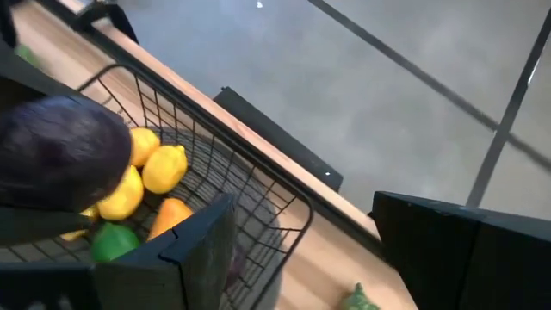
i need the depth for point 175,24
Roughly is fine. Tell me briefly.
Roughly 5 ft from the viewpoint.
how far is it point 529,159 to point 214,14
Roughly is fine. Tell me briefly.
Close to 7 ft.
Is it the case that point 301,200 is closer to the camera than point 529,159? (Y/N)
Y.
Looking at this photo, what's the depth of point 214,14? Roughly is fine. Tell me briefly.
That's 5 ft.
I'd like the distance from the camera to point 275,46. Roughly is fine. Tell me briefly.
5 ft, roughly.
